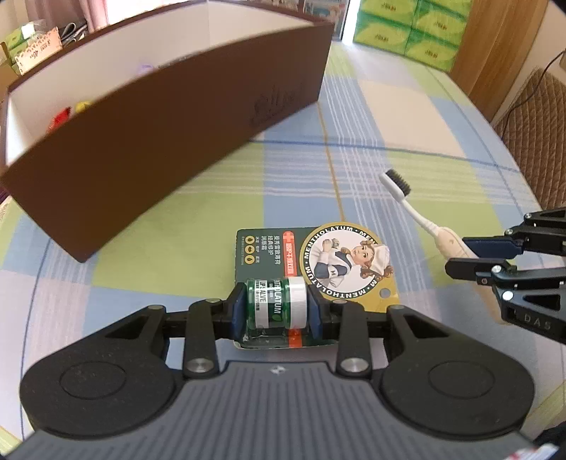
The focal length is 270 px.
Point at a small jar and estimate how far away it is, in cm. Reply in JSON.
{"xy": [276, 302], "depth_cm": 12.4}
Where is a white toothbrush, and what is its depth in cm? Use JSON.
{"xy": [449, 243], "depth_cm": 17.0}
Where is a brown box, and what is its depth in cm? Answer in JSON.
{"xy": [83, 179], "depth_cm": 14.2}
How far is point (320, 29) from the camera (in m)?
0.225
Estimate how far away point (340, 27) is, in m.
0.455
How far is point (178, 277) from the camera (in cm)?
19.5
